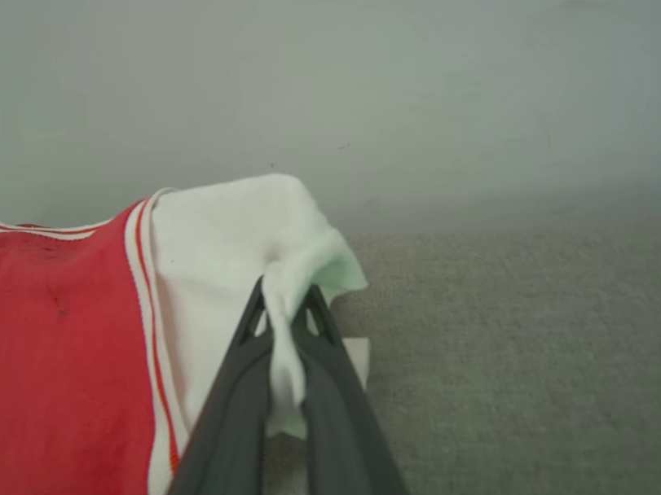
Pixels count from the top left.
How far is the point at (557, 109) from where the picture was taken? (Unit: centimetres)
I'd say 34.0 cm.
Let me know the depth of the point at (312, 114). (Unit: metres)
0.346 m, roughly.
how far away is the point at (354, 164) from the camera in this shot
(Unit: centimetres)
38.1 cm.
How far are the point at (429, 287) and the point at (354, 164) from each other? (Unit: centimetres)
Looks like 19.9 cm.
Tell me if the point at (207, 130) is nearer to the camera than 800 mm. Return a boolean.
True
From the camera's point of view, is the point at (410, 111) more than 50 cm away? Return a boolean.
False
